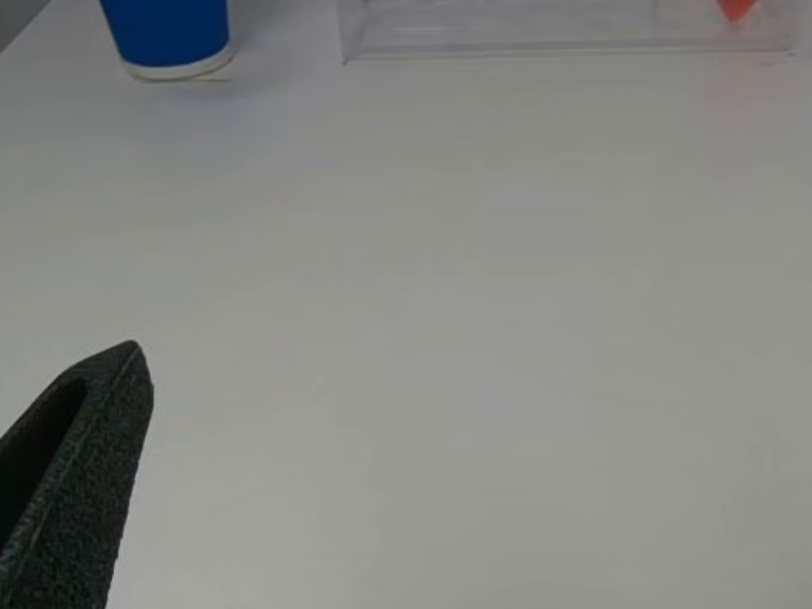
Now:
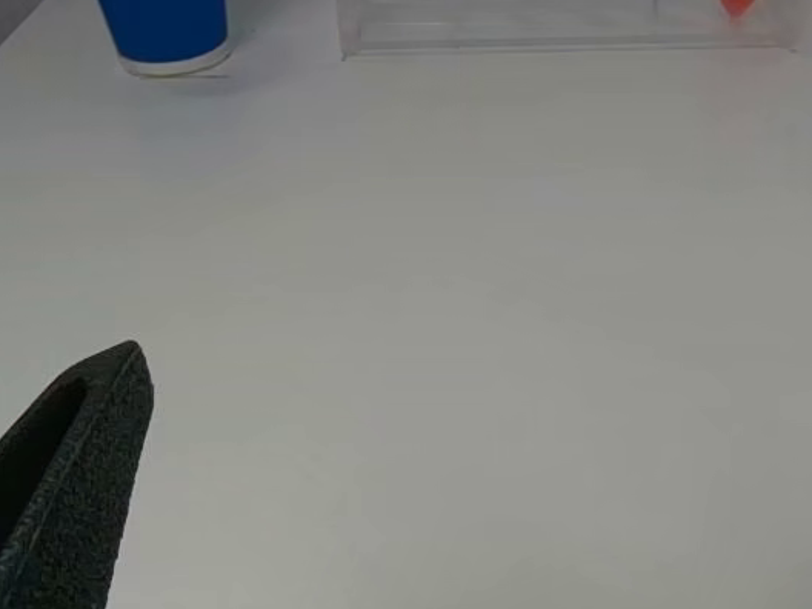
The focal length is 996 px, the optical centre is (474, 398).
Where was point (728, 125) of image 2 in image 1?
[726, 128]
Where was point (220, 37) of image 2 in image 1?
[222, 41]
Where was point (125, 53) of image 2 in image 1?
[127, 56]
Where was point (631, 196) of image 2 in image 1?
[629, 198]
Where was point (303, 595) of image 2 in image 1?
[303, 592]
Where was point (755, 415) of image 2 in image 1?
[753, 415]
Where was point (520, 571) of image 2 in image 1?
[519, 568]
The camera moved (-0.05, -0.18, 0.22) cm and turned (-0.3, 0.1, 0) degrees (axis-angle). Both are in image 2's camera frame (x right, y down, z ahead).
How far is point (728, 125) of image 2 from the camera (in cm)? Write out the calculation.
In image 1: (726, 128)
Lens distortion: small
With the camera's turn undone = (726, 128) rotated by (0.3, -0.1, 0) degrees = (725, 123)
Disparity in x = 725 − 728 = -3 px, too small to triangulate
Depth by eye ≈ 45.1 cm
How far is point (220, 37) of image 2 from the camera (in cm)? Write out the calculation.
In image 1: (222, 41)
Lens distortion: small
With the camera's turn undone = (222, 41) rotated by (0.3, -0.1, 0) degrees = (220, 35)
Disparity in y = 35 − 37 = -2 px, too small to triangulate
Depth by eye ≈ 51.5 cm
